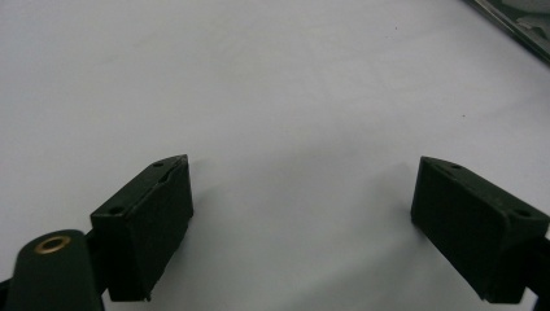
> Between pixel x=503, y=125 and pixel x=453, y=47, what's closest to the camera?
Pixel x=503, y=125.
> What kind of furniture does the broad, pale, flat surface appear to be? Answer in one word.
Table
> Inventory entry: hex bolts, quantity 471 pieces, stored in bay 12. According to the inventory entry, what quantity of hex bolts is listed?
471 pieces
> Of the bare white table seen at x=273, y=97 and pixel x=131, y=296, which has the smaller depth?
Pixel x=131, y=296.
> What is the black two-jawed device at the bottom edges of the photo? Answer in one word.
Gripper
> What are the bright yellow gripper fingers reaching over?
The gripper fingers are black, not yellow, and they are over a bare white surface.
